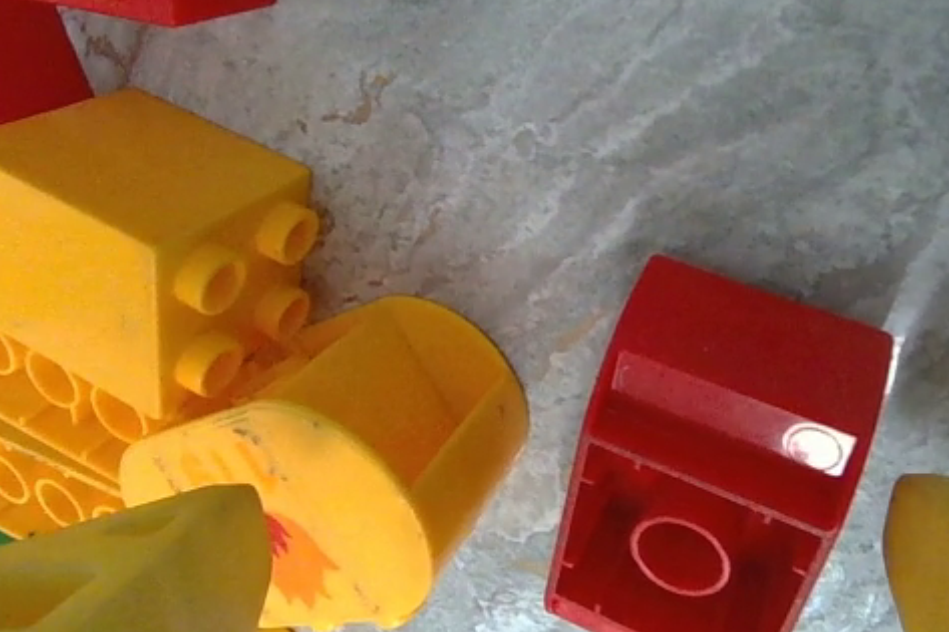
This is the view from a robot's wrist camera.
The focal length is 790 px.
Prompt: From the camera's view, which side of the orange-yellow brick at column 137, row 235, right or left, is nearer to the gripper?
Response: right

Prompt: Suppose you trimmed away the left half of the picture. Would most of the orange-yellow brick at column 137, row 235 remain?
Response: no

